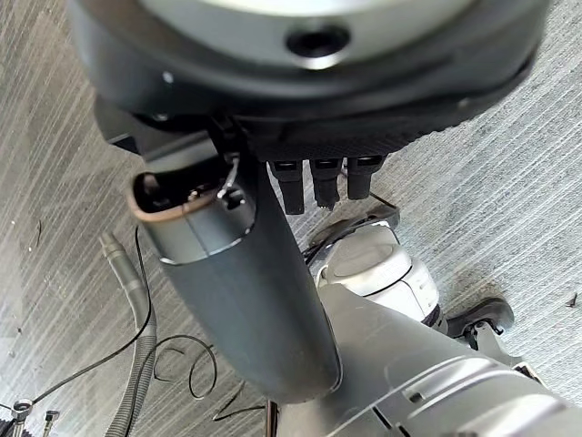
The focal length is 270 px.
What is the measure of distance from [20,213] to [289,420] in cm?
115.5

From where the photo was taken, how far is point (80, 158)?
2.523ft

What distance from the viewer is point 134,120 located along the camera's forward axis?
68 millimetres

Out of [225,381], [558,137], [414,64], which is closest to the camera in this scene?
[414,64]

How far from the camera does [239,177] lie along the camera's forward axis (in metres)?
0.07

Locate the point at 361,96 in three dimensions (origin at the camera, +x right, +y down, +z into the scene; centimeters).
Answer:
(1.4, -2.6, 5.4)

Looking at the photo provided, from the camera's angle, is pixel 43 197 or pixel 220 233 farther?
pixel 43 197

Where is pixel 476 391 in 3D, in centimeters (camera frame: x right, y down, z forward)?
(6.8, 6.0, 10.1)

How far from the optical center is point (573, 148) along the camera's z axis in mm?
474

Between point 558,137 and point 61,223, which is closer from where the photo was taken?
point 558,137

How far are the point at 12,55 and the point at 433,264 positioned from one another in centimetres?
127.5

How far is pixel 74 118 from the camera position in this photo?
0.75 metres

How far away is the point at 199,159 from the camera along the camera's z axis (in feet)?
0.23

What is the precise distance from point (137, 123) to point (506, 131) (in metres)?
0.62

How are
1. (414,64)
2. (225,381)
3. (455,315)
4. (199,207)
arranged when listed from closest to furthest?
1. (414,64)
2. (199,207)
3. (455,315)
4. (225,381)

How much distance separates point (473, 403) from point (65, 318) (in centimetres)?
115.5

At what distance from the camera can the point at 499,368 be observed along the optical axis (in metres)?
0.11

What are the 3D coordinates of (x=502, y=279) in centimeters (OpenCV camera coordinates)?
(41.7, 9.9, 54.1)

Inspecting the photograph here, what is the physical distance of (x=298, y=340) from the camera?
10.8 centimetres

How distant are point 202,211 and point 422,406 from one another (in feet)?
0.36

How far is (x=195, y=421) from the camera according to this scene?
79.7cm

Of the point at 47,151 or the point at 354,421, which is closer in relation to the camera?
the point at 354,421

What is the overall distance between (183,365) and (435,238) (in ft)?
2.40
